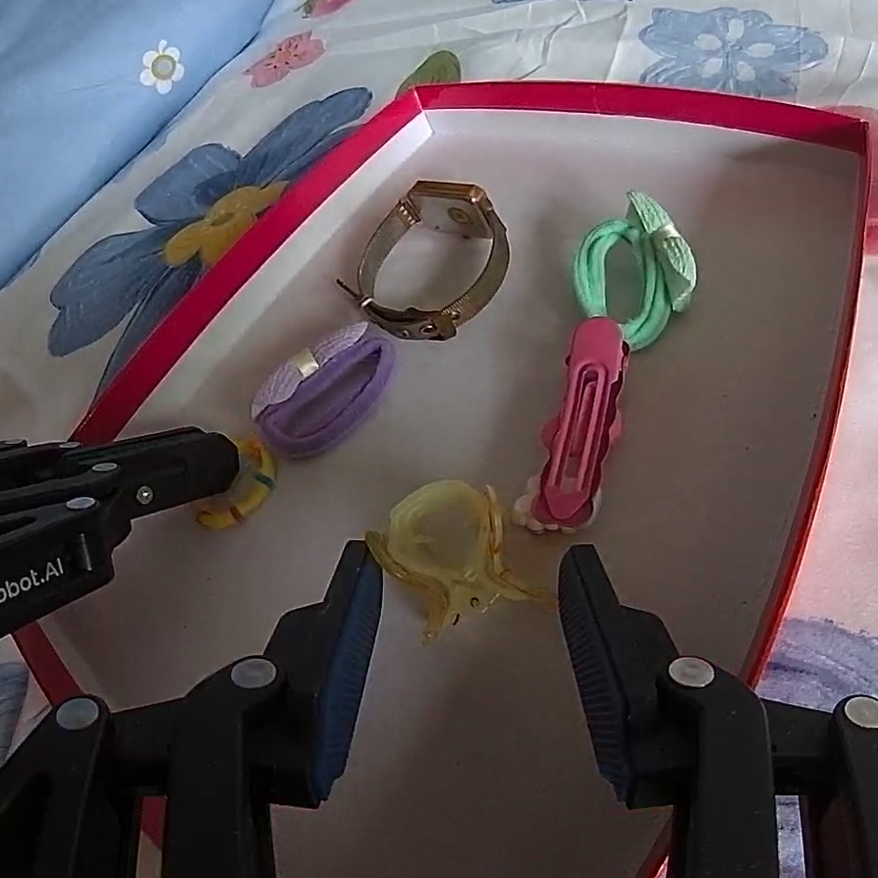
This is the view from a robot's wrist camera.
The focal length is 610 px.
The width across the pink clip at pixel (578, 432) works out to 0.017 meters.
